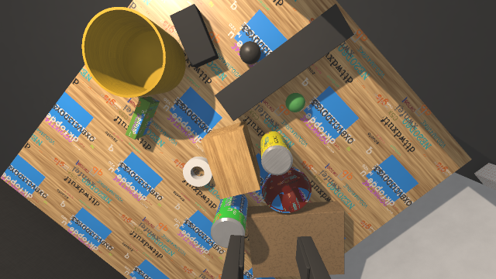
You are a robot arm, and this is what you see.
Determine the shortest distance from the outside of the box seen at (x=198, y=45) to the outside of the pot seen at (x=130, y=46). 0.4 inches
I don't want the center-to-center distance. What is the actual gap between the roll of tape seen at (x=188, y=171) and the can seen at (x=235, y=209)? 1.9 inches
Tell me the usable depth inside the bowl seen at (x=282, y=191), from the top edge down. 1.8 inches
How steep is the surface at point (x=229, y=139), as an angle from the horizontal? 0°
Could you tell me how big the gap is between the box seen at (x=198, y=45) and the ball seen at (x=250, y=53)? 1.8 inches
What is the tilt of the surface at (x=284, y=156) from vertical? 89°
